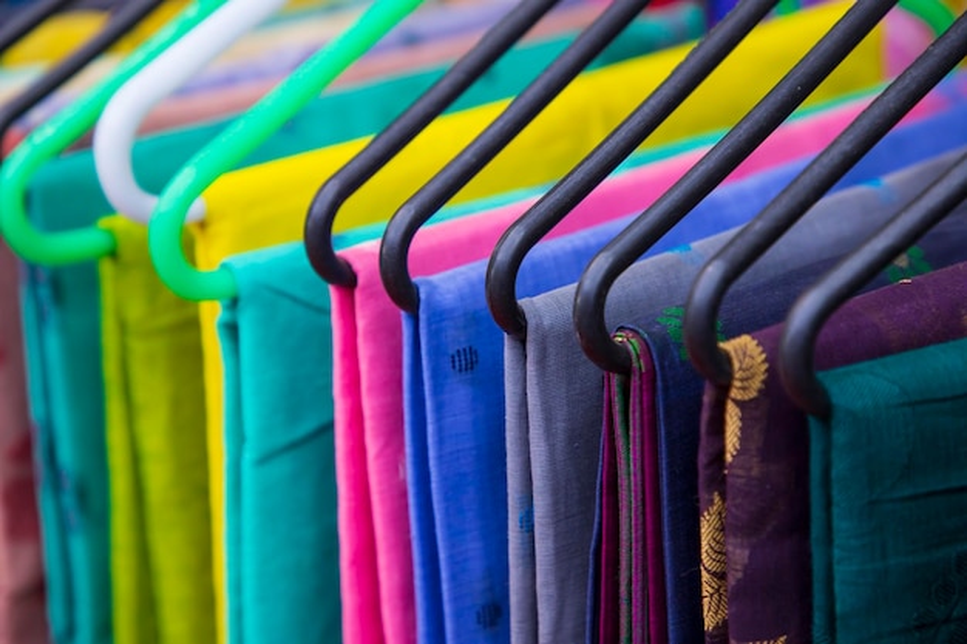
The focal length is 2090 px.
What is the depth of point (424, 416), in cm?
96.6
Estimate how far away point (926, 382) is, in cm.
81.8
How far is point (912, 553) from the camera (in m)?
0.829
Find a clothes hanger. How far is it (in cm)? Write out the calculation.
Position in the image: (807, 199)
Edge pixels: (686, 345), (964, 17)
Size in the image = √((964 - 686)² + (345 - 17)²) = 430 px
Real size ≈ 17.0 cm
Distance from the camera = focal length × real size / size in the image = 2090 × 17.0 / 430 = 82.6 cm
